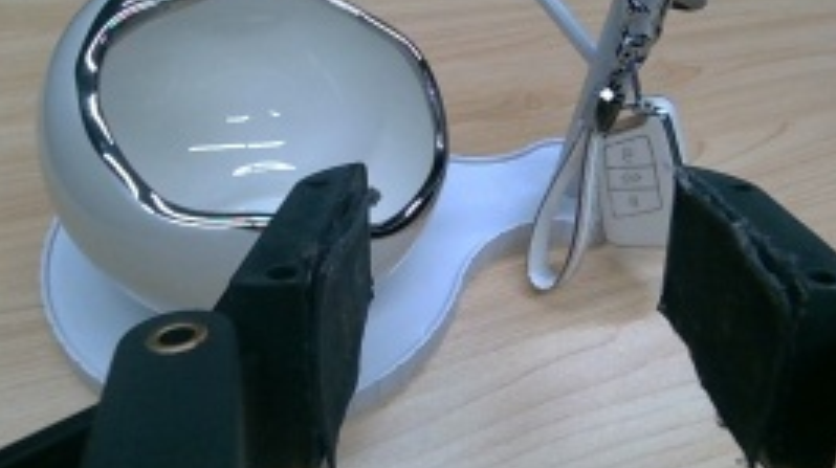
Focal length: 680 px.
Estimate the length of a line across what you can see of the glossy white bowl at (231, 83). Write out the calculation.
Actual span ≈ 13.3 cm
Opposite edges: (42, 151), (436, 85)
Apparent span = √((436 - 42)² + (151 - 85)²) = 399 px
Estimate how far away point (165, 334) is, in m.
0.068
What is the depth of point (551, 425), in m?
0.255
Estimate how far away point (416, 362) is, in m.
0.259
